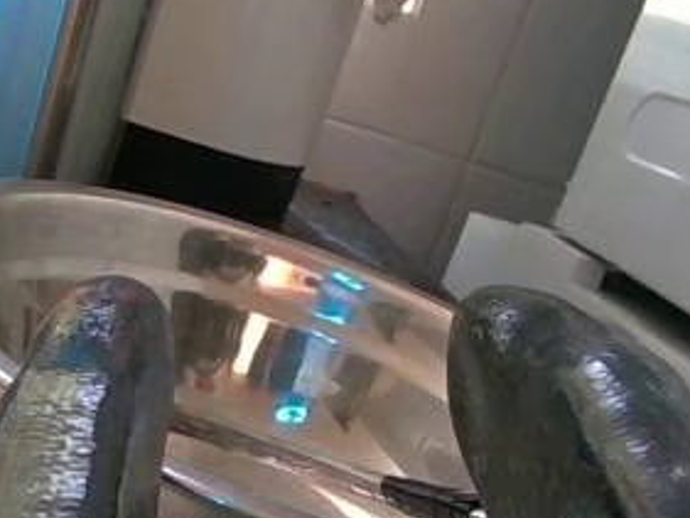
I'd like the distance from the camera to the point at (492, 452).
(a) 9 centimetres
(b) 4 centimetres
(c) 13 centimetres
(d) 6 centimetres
a
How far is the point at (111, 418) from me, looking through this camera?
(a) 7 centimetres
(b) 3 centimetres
a
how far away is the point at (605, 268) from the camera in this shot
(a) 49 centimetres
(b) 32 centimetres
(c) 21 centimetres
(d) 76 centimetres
a
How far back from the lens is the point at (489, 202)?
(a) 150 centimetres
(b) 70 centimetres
b
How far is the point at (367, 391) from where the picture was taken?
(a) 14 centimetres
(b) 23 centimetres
b
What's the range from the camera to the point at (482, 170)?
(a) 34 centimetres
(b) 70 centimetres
b
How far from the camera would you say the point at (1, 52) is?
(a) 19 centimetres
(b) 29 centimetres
b
